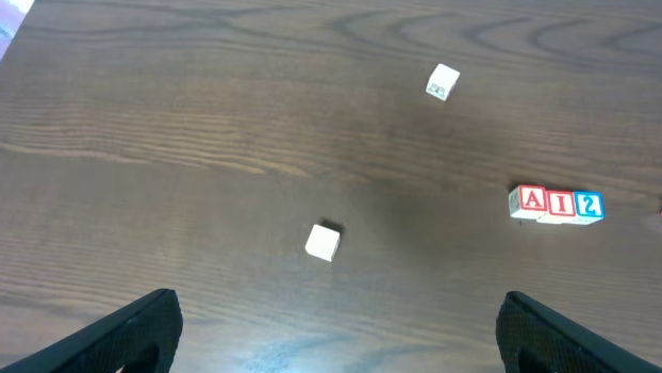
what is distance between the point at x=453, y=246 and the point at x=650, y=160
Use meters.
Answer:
0.278
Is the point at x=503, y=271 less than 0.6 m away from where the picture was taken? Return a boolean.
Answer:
true
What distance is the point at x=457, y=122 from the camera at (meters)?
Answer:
0.459
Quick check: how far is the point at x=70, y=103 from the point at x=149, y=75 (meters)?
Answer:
0.119
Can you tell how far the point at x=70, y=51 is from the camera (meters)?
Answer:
0.544
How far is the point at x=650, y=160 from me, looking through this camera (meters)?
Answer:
0.424
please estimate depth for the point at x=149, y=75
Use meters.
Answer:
0.518
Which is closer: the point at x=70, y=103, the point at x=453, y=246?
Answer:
point at x=453, y=246
